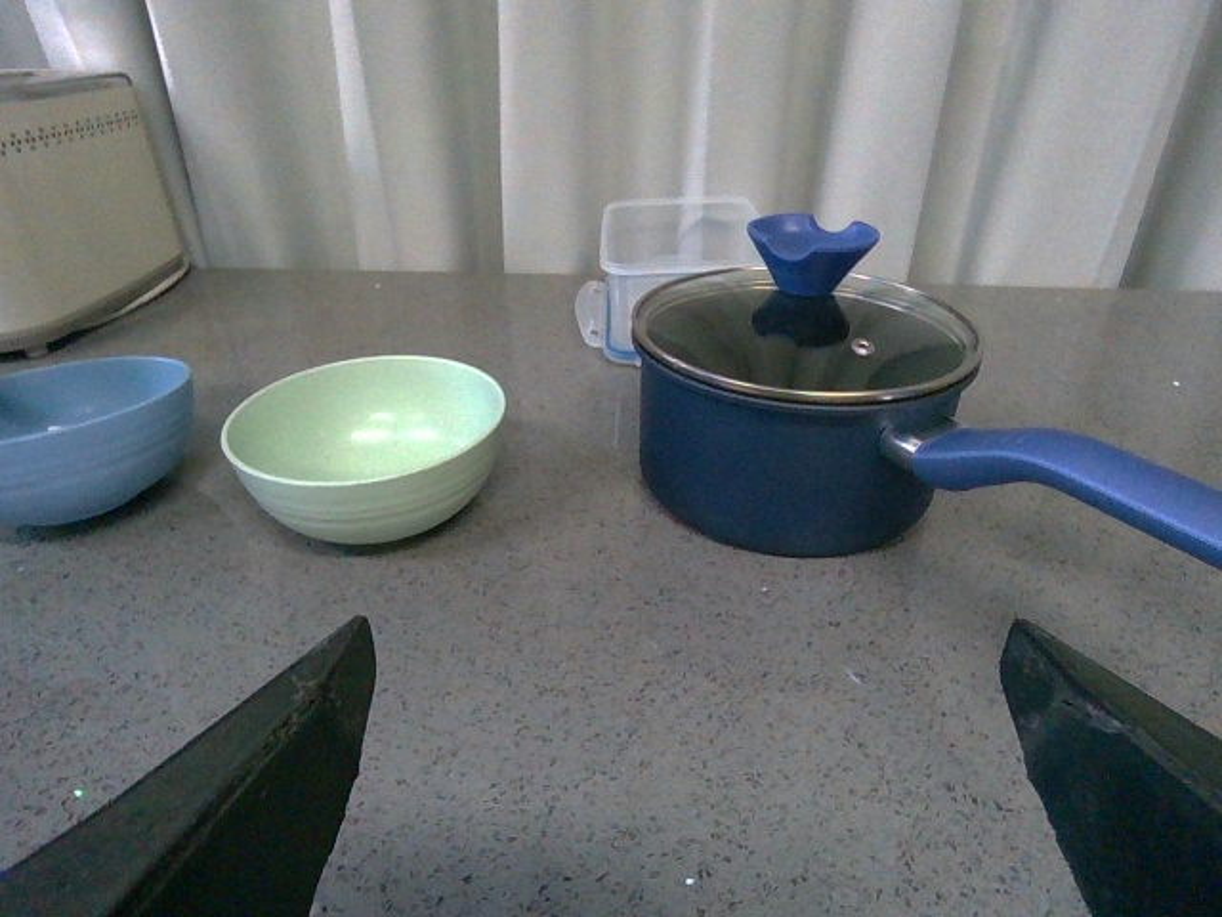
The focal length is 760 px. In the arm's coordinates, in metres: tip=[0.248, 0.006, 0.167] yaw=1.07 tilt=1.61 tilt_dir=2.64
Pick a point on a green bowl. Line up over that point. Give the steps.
Green bowl: at (367, 449)
Where the gripper would land: below the image
Gap right in the image ≈ -0.152 m
Gap up in the image ≈ 0.308 m
Image right, in the arm's axes = (cos(yaw), sin(yaw)) = (cos(1.07), sin(1.07)) = (0.480, 0.877)
Image up, in the arm's axes = (-sin(yaw), cos(yaw)) = (-0.877, 0.480)
Move = gap right × image right + gap up × image up = -0.152 × (0.480, 0.877) + 0.308 × (-0.877, 0.480) = (-0.343, 0.015) m
Target = tip + move = (0.248, 0.006) + (-0.343, 0.015) = (-0.095, 0.021) m
Length of the move = √((-0.343)² + 0.015²) = 0.343 m
Lined up already (within 0.02 m)? 0.343 ≥ 0.02, so no
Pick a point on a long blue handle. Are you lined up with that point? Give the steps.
Long blue handle: at (1173, 507)
Where the gripper would land: below the image
Gap right in the image ≈ 0.166 m
Gap up in the image ≈ 0.125 m
Image right, in the arm's axes = (cos(yaw), sin(yaw)) = (cos(1.07), sin(1.07)) = (0.480, 0.877)
Image up, in the arm's axes = (-sin(yaw), cos(yaw)) = (-0.877, 0.480)
Move = gap right × image right + gap up × image up = 0.166 × (0.480, 0.877) + 0.125 × (-0.877, 0.480) = (-0.030, 0.206) m
Target = tip + move = (0.248, 0.006) + (-0.030, 0.206) = (0.218, 0.212) m
Length of the move = √((-0.030)² + 0.206²) = 0.208 m
Lined up (within 0.02 m)? 0.208 ≥ 0.02, so no
